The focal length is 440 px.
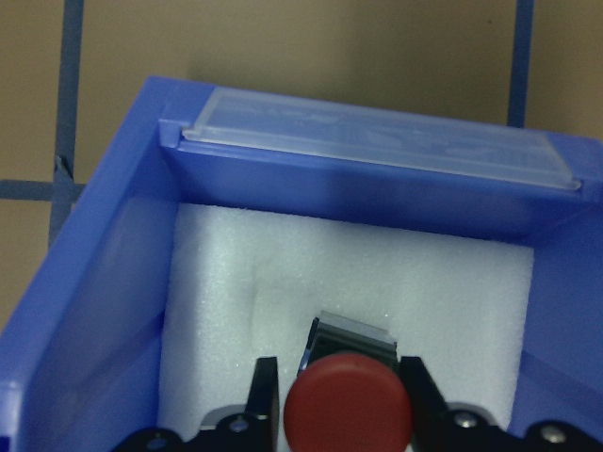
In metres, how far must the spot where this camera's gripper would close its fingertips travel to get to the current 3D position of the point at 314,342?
0.02

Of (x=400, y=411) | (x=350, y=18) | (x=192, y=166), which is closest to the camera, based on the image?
(x=400, y=411)

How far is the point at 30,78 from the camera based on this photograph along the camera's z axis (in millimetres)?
210

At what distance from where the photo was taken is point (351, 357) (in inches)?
5.36

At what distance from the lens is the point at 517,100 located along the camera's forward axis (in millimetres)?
231

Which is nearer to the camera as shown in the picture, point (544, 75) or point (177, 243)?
point (177, 243)

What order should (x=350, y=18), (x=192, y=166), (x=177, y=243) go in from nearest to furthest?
(x=192, y=166) → (x=177, y=243) → (x=350, y=18)

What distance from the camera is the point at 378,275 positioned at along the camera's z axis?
8.06 inches

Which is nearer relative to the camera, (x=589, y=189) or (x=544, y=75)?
(x=589, y=189)

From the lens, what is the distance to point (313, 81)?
22.2cm

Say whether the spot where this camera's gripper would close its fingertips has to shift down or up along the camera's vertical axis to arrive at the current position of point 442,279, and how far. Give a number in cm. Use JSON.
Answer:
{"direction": "up", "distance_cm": 3.3}

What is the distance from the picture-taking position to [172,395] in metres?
0.20

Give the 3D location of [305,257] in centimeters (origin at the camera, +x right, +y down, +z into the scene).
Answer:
(0.0, 1.5, 20.2)

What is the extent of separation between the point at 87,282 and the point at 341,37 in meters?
0.17

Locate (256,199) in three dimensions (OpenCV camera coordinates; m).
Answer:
(-0.022, -0.012, 0.198)

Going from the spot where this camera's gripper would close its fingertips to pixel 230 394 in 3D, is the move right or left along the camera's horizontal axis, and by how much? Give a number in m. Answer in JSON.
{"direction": "left", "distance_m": 0.046}

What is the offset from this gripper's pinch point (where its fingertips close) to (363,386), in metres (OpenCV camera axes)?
(0.006, -0.010, -0.029)

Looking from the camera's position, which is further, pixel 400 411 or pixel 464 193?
pixel 464 193

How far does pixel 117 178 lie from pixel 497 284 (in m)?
0.17

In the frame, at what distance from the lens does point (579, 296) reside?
0.18 m

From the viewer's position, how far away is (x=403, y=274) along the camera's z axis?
0.21 meters

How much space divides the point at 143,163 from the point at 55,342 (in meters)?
0.07

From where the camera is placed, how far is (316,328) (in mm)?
188

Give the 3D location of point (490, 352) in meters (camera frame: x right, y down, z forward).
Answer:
(0.088, 0.061, 0.209)

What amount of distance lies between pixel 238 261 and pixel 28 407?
109 millimetres

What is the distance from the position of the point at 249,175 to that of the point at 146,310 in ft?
0.22

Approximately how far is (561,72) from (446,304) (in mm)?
140
